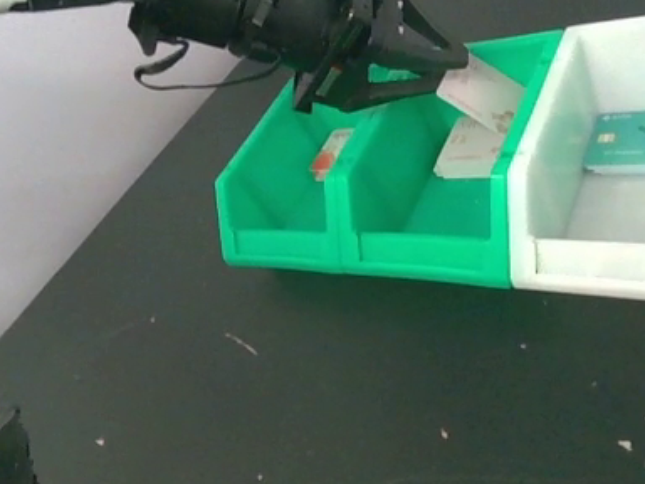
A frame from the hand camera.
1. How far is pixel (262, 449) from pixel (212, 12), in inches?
Approx. 10.5 inches.
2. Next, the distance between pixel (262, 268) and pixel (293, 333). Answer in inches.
Approx. 3.5 inches.
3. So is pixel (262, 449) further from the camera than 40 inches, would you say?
No.
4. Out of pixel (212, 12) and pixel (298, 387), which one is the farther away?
Pixel (298, 387).
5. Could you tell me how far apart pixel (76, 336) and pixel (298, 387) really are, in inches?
Approx. 10.8 inches.
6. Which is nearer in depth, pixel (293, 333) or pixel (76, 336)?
Pixel (293, 333).
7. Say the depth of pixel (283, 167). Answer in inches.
Approx. 22.4 inches.
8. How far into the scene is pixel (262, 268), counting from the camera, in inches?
Approx. 21.6 inches.
